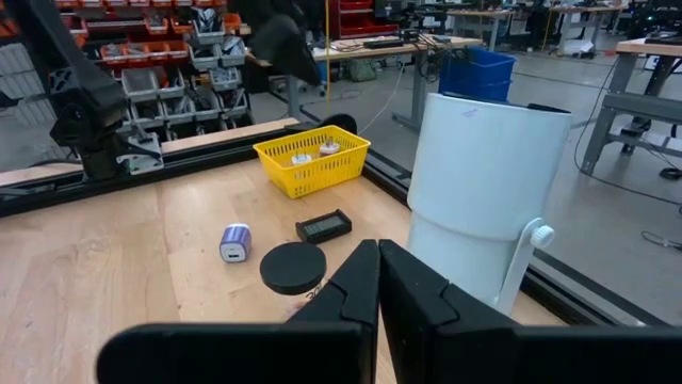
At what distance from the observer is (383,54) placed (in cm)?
229.8

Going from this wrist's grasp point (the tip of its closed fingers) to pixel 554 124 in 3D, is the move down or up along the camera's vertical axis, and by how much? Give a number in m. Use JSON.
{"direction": "up", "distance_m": 0.064}

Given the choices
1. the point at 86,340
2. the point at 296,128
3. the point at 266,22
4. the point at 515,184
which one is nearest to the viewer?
the point at 515,184

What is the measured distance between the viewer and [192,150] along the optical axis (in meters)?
0.633

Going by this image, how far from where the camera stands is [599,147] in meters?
2.171

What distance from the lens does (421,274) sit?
79 millimetres

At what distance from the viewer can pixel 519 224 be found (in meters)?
0.244

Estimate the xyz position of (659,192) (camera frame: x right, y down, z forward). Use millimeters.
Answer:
(1850, -3, 2001)

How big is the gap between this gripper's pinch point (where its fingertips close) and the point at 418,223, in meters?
0.187

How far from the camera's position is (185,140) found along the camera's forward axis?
2.287 feet

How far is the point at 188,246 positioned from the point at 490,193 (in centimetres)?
34.8

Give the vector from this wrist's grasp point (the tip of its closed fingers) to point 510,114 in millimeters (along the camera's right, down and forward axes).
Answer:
(98, -69, 112)

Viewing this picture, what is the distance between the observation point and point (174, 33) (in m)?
1.889

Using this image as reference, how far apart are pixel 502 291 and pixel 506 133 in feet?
0.426

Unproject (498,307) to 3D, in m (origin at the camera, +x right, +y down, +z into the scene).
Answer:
(0.129, 0.095, 0.285)

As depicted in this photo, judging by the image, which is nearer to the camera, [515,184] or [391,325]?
[391,325]

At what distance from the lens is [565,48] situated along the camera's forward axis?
4.714m

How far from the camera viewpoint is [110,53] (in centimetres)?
177.1

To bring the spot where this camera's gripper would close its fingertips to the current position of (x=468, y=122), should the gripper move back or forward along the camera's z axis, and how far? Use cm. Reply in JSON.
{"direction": "forward", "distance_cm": 12.2}

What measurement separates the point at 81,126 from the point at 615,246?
201.3 centimetres

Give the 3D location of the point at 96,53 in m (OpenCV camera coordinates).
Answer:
(-1.262, -0.715, 1.762)

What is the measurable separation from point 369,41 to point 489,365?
8.809ft

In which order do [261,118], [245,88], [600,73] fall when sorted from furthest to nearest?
[600,73] > [261,118] > [245,88]

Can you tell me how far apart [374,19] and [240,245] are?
3.608 meters

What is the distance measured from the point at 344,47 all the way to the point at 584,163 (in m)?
1.766

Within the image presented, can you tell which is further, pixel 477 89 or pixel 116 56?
pixel 477 89

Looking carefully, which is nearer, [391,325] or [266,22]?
[391,325]
